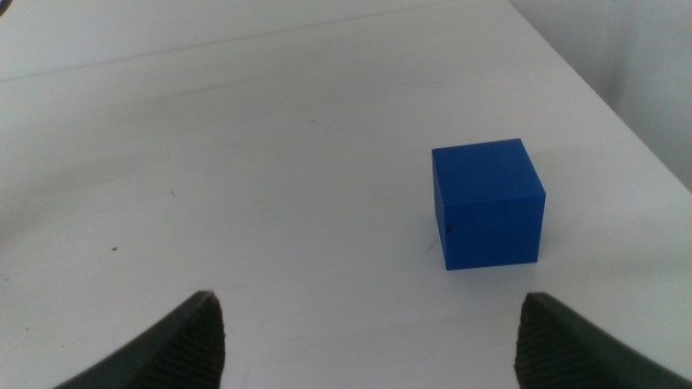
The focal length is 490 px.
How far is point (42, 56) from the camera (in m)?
0.61
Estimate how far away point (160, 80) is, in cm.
54.9
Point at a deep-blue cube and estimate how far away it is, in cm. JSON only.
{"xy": [489, 188], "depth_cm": 25.0}
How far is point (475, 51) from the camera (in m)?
0.49
